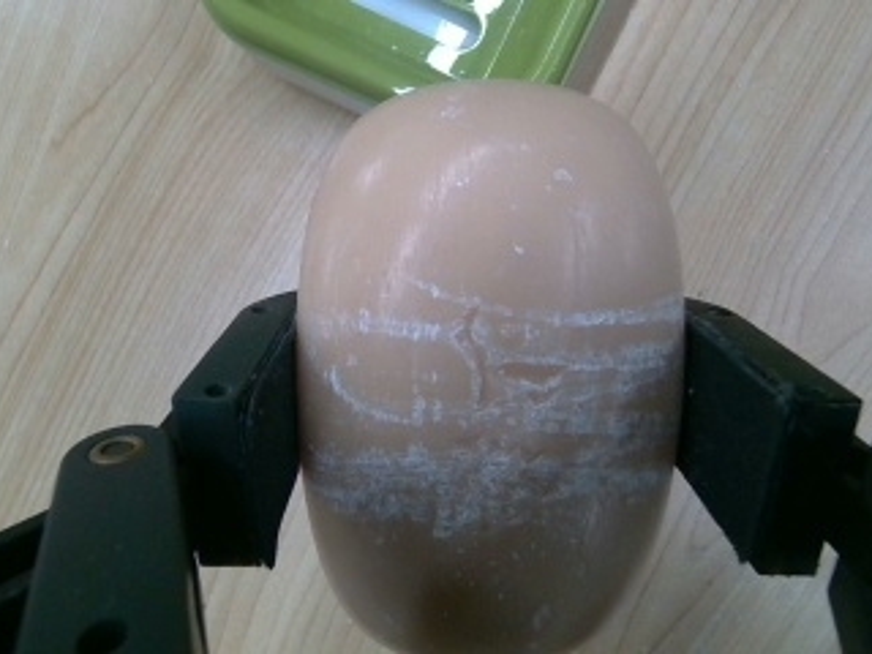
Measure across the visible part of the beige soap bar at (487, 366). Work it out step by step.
Real size ≈ 4.8 cm
Endpoints: (301, 366), (679, 366)
Apparent size = 679 − 301 = 378 px
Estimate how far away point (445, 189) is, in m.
0.066
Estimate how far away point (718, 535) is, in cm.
16.8
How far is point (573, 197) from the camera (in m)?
0.067
